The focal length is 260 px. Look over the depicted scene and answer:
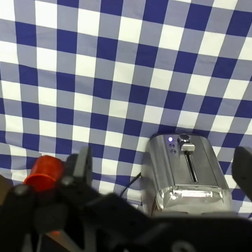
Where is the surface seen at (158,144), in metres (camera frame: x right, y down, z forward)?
(0.074, 0.042, 0.595)

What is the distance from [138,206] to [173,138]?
0.974 ft

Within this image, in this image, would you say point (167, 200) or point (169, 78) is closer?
point (167, 200)

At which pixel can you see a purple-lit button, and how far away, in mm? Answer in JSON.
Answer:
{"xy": [171, 139], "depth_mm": 595}

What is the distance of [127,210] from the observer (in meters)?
0.091

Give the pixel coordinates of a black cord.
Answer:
[130,184]

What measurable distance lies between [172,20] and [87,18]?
0.542 ft

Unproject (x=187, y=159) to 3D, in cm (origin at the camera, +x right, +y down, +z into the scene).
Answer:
(12.8, 7.0, 54.3)

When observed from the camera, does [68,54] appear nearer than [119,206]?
No

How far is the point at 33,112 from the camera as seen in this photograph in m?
0.610

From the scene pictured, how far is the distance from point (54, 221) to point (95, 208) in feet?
0.107

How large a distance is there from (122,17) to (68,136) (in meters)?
0.314

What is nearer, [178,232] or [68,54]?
[178,232]

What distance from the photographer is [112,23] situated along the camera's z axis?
501 mm

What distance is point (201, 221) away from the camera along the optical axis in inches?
3.75

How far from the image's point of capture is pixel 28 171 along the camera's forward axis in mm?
710

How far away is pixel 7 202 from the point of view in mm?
99

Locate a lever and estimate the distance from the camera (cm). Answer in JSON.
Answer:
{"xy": [187, 147], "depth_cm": 56.2}

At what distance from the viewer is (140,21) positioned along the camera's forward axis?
0.498 m

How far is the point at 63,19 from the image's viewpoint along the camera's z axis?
1.633 ft
